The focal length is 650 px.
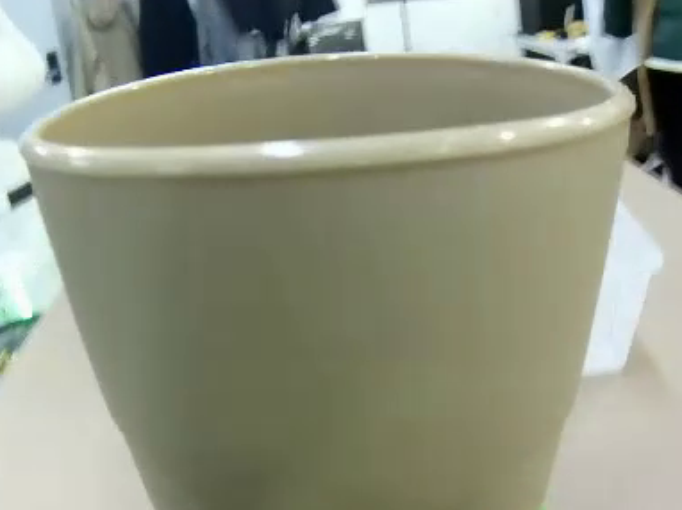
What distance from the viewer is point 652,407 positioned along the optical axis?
0.300 meters

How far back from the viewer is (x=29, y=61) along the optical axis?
2.633 feet

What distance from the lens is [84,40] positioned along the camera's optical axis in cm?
354.2

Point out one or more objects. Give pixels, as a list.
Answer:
- cup (327, 357)

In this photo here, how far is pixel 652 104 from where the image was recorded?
5.696 ft

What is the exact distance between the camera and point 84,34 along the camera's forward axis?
3.528 m

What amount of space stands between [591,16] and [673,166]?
646 mm

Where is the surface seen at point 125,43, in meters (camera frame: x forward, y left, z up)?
(3.641, 1.287, 1.299)

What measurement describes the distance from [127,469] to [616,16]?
192.9 centimetres

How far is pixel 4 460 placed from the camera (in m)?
0.347

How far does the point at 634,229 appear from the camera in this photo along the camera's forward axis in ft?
1.017

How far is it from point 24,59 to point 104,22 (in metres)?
3.132

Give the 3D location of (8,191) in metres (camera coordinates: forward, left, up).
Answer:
(0.782, 0.440, 0.093)

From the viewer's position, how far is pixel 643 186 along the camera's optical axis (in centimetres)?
57.8

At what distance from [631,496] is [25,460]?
0.331 metres
